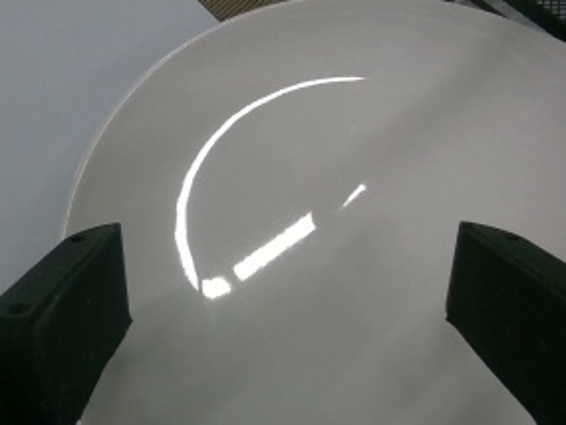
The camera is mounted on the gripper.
Input: In this picture, how far from the camera is the spot at pixel (519, 231), in cm? Just the number.
Output: 15.3
Input: In this picture, how far from the camera is the spot at pixel (348, 56), in cm? Just the number.
Output: 17.2
Input: In this picture, how far from the camera is the spot at pixel (284, 364), in cm? Just the number.
Output: 12.9
Input: In this picture, how far from the camera is the spot at pixel (384, 304), in cm? Just the number.
Output: 14.2
Input: In this picture, how far from the camera is the spot at pixel (360, 273), in cm? Just the number.
Output: 14.6
Input: In this picture, how far from the camera is the spot at pixel (354, 209), in cm? Just the number.
Output: 15.8
